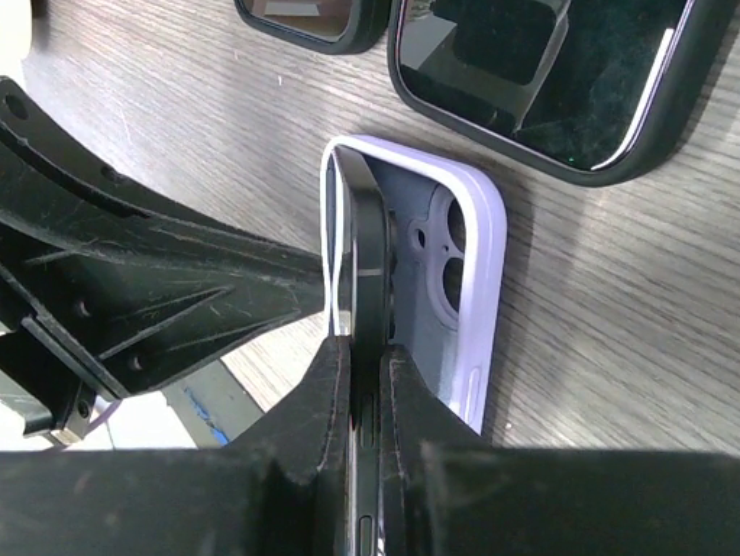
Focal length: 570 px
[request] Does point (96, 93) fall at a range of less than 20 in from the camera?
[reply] Yes
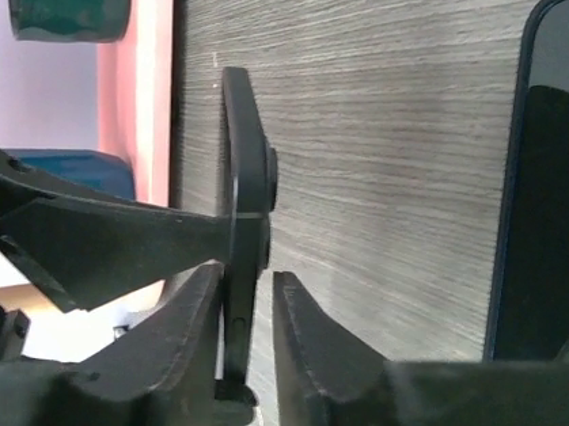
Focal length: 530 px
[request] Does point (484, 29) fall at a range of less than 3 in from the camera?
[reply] No
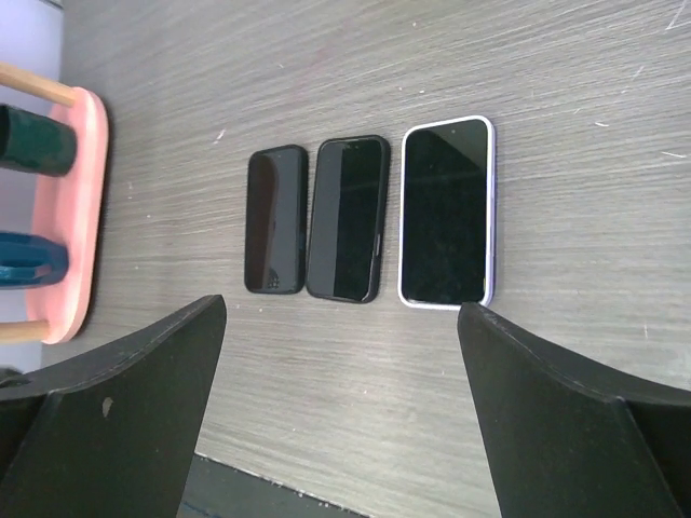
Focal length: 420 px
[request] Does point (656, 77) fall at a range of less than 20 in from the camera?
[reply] Yes
